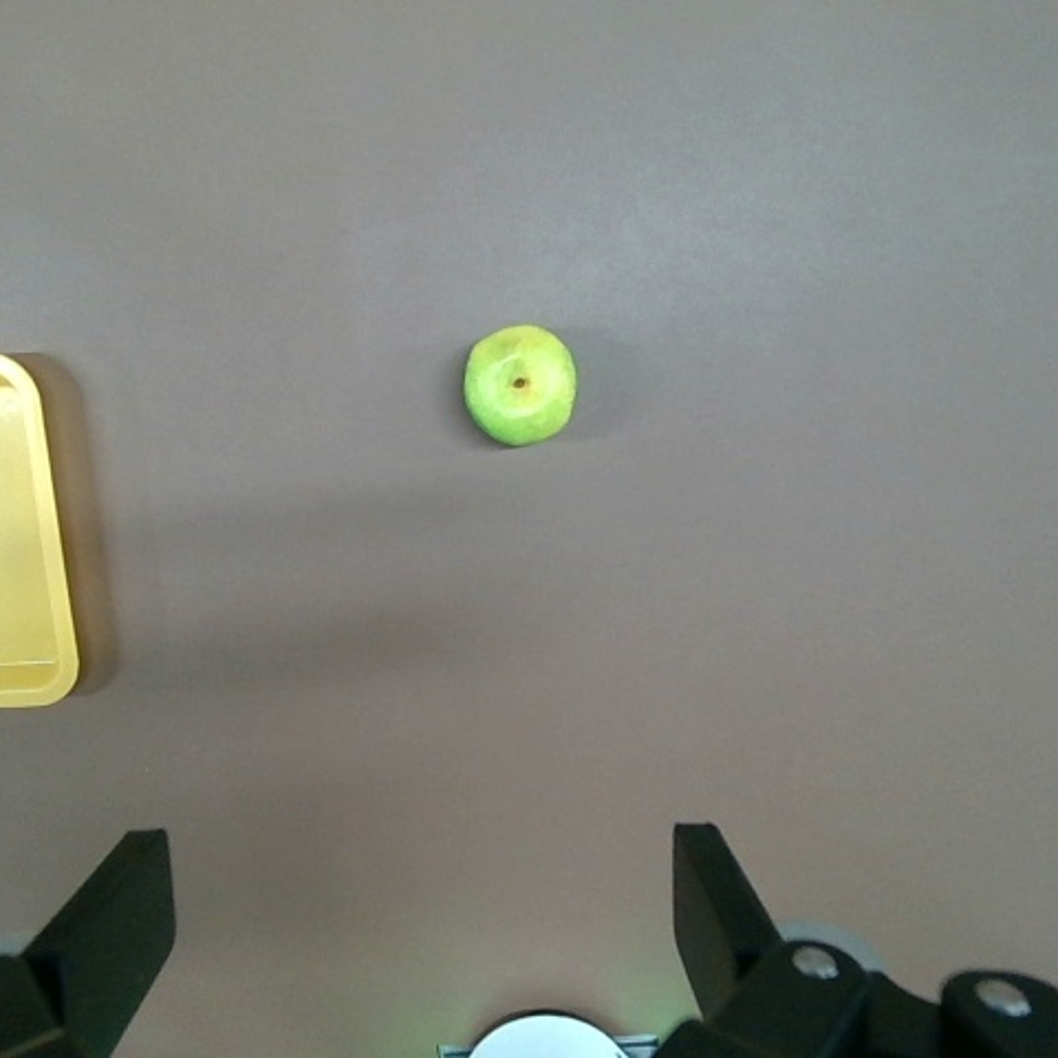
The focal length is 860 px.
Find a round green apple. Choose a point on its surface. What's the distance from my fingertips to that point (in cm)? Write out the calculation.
Where the fingertips would meet: at (422, 843), depth ≈ 16.4 cm
Round green apple: at (521, 373), depth ≈ 54.6 cm
Forward = object depth - fingertip depth = 54.6 - 16.4 = 38.2 cm
Right of the fingertips ≈ 3.8 cm
Down from the fingertips ≈ -16.1 cm
Total distance = sqrt(forward^2 + right^2 + down^2) = sqrt(38.2^2 + 3.8^2 + (-16.1)^2) = 41.6 cm
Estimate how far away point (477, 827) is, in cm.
68.0
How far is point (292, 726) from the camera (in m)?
0.669
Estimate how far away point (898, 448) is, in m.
0.609
